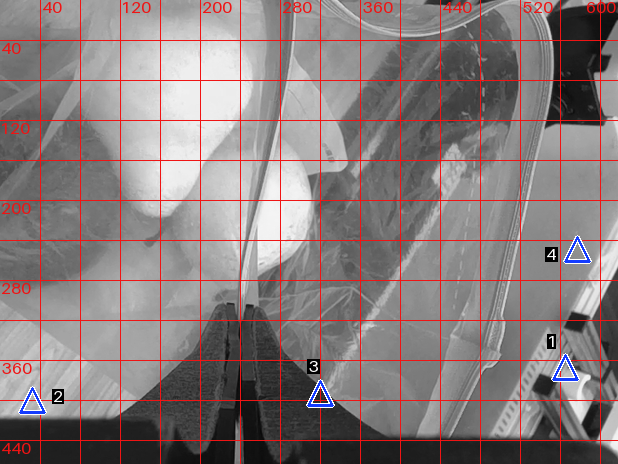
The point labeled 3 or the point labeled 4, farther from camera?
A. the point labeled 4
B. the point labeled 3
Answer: A
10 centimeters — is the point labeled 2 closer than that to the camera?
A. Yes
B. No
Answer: B
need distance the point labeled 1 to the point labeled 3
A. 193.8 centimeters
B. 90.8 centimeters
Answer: B
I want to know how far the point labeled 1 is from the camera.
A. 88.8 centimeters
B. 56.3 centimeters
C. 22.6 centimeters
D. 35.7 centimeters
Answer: A
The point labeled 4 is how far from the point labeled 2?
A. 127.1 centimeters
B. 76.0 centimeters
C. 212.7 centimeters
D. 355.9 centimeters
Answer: B
